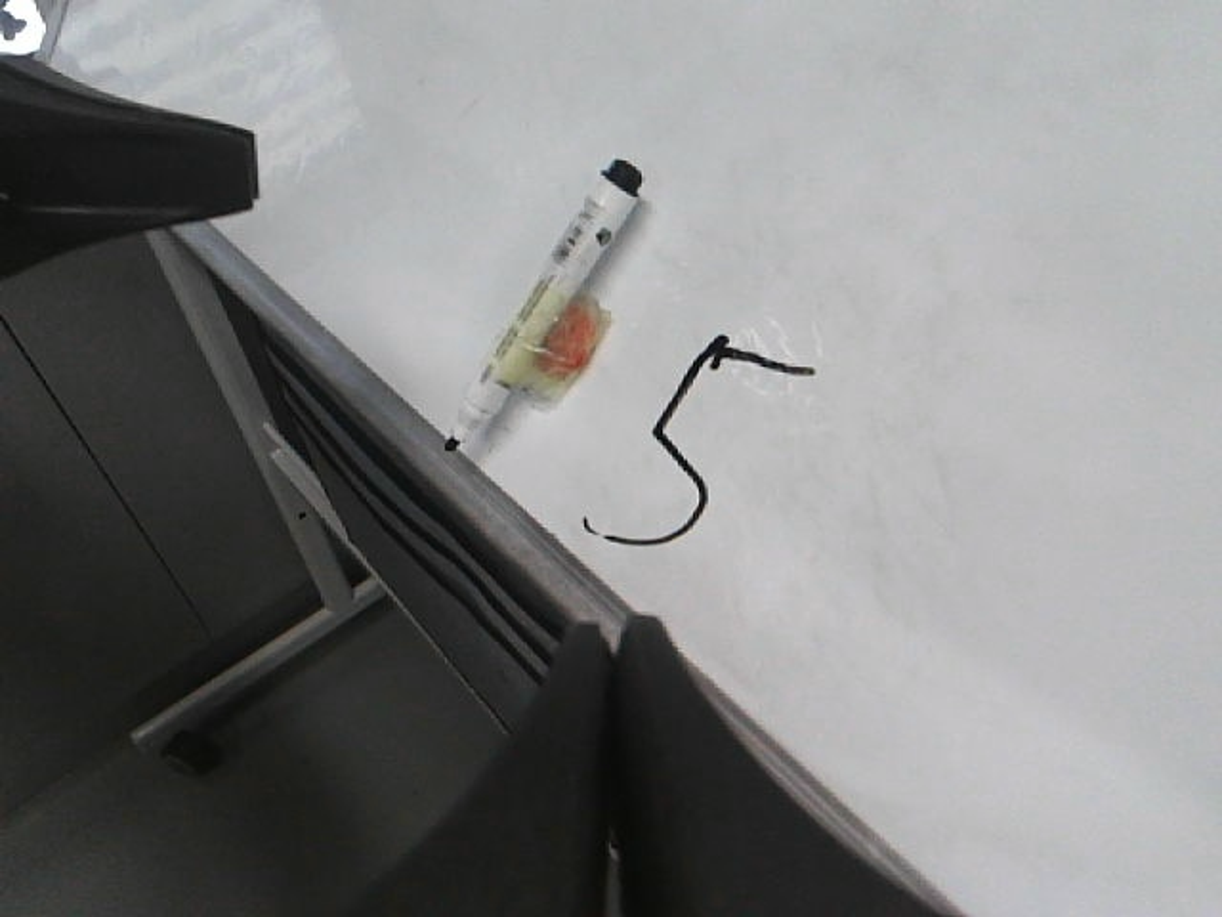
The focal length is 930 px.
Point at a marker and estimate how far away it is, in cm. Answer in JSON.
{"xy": [506, 373], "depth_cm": 35.1}
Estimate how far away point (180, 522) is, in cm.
112.0
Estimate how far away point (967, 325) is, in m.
0.27
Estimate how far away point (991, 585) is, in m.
0.26
